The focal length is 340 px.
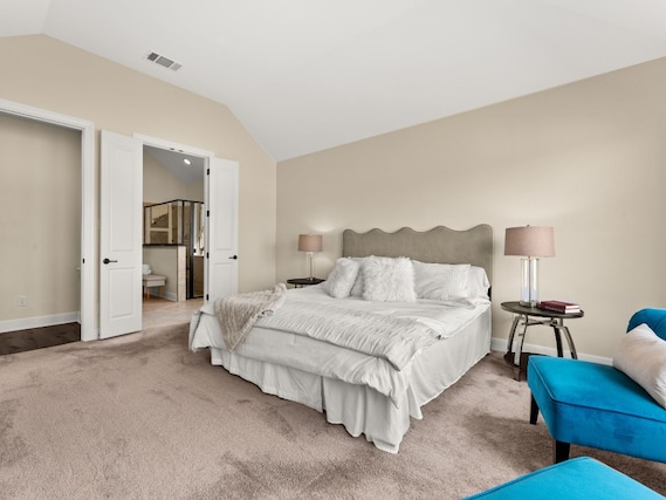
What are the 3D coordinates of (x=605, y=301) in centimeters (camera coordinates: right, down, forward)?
(243, 46, 313)

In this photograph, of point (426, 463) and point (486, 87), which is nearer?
point (426, 463)

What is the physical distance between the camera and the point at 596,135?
3.16m

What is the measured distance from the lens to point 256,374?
2.58m

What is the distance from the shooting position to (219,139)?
5095 millimetres

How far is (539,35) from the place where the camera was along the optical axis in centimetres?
295

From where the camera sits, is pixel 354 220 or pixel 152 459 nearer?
pixel 152 459

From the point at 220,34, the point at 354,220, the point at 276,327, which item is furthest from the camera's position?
the point at 354,220

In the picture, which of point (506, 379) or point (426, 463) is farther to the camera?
point (506, 379)

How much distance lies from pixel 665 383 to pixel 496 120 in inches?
118

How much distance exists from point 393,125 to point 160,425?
4001 millimetres

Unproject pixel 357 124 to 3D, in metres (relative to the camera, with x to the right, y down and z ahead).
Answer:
(0.32, -1.68, 4.63)

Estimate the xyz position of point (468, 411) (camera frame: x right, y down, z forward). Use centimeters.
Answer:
(88, 106, 227)

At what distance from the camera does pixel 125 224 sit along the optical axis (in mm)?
4053

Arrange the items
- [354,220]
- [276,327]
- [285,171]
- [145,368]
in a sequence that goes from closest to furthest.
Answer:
[276,327] → [145,368] → [354,220] → [285,171]

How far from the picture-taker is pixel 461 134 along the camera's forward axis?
12.9 feet

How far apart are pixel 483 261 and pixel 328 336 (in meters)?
2.33

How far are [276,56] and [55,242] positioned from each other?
12.5 ft

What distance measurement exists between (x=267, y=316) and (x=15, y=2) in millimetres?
3435

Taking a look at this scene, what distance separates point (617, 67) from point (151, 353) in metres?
5.00

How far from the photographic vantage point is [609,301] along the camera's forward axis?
3.11 m

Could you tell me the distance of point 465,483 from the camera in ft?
5.18

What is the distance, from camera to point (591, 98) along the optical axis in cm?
319
